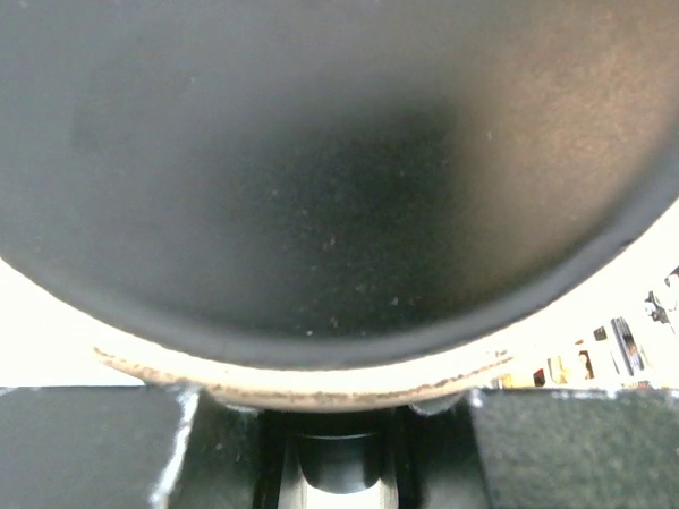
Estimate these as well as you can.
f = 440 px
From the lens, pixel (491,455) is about 0.030 m away.
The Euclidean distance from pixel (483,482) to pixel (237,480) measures 0.018 m.
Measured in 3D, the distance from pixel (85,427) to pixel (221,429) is 0.010 m.
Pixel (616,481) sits 0.029 m from the camera.
